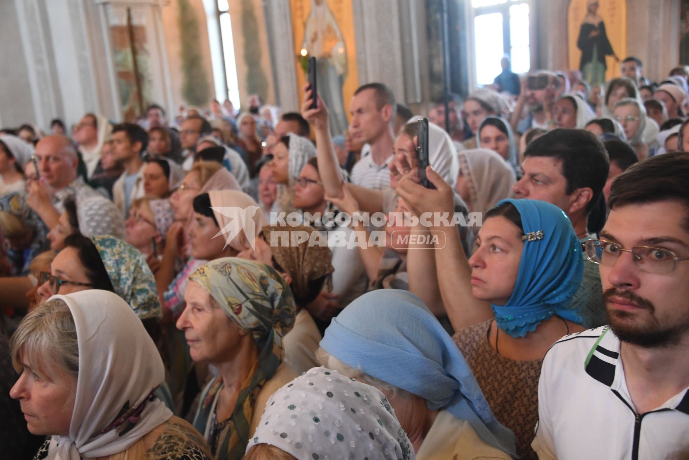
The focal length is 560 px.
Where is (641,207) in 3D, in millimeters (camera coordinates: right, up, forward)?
(600, 46, 1123)

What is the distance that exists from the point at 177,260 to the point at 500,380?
2.32m

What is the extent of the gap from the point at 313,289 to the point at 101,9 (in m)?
11.4

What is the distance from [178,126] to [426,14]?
5768 millimetres

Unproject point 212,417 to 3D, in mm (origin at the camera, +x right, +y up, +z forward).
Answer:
(-464, -659, 1961)

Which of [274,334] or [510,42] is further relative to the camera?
[510,42]

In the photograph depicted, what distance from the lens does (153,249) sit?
3631 millimetres

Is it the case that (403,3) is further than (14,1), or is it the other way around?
(14,1)

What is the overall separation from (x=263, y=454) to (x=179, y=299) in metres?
1.99

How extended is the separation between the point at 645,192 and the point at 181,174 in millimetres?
4074

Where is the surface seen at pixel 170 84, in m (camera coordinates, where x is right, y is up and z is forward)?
(-4.07, 3.39, 13.03)

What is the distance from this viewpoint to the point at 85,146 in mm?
6512

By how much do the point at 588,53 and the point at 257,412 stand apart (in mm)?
7693

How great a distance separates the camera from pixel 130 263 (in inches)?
89.4

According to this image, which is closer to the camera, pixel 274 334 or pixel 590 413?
pixel 590 413

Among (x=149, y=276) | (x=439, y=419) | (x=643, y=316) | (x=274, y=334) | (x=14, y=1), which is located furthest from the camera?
(x=14, y=1)

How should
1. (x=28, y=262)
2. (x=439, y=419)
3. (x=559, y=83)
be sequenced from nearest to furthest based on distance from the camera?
(x=439, y=419) → (x=28, y=262) → (x=559, y=83)

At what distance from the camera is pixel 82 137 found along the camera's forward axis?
643 cm

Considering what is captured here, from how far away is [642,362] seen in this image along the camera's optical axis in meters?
1.13

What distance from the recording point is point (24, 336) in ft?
4.96

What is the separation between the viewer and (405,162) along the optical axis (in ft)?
7.02

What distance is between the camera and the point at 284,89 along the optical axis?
34.7 feet

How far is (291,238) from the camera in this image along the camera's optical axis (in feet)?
7.93
